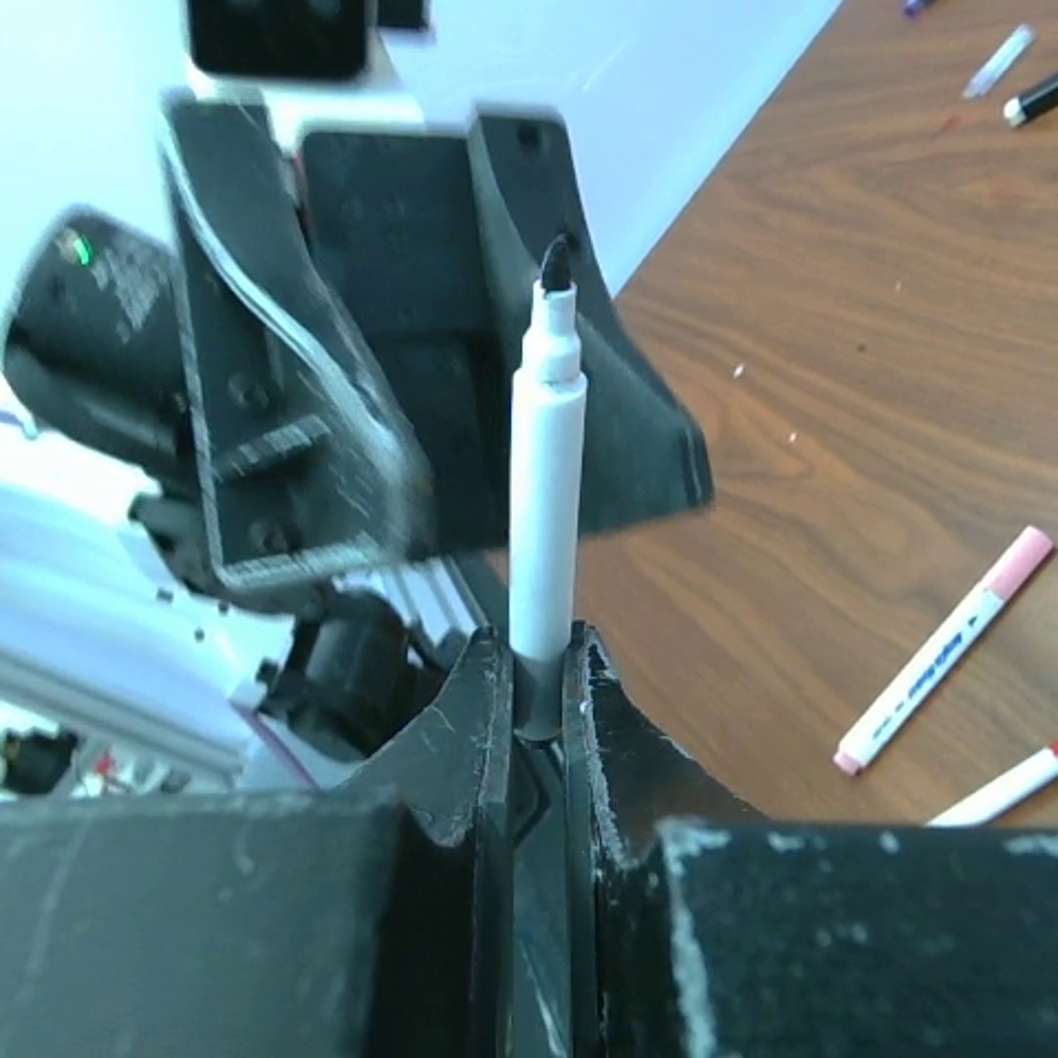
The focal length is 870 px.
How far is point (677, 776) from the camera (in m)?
0.084
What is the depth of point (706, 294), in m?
0.637
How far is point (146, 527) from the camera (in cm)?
31.5
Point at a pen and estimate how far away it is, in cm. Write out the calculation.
Position in the image: (979, 607)
Edge pixels: (841, 768), (1042, 534)
Size in pixels = √((1042 - 841)² + (768 - 534)²) = 308 px
Physical size ≈ 12.3 cm
Depth = focal length × physical size / size in pixels = 870 × 12.3 / 308 = 34.7 cm
